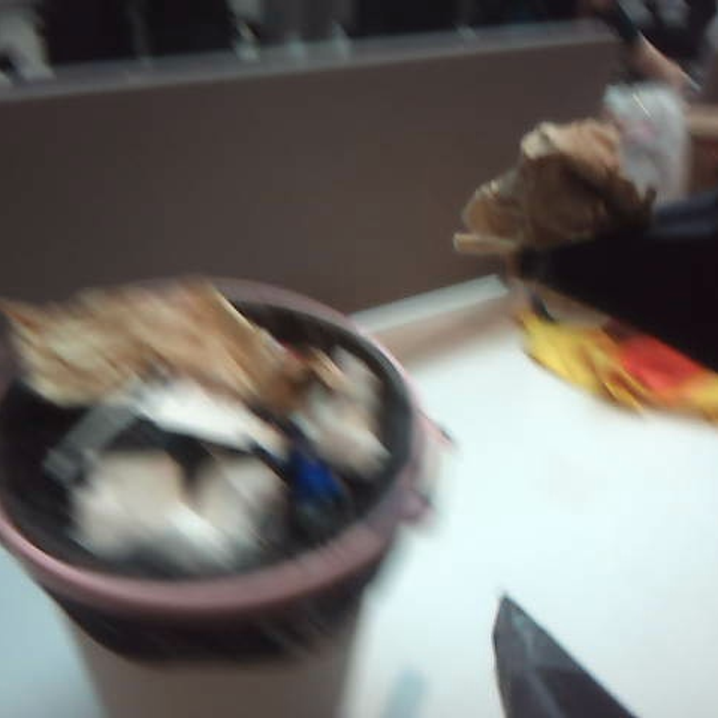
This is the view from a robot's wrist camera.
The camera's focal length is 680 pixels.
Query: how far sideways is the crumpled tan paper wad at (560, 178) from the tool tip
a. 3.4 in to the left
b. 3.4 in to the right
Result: b.
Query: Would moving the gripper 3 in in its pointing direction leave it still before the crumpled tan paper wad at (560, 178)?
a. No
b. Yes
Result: b.
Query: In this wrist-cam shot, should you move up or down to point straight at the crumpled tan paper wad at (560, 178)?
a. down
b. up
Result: b.
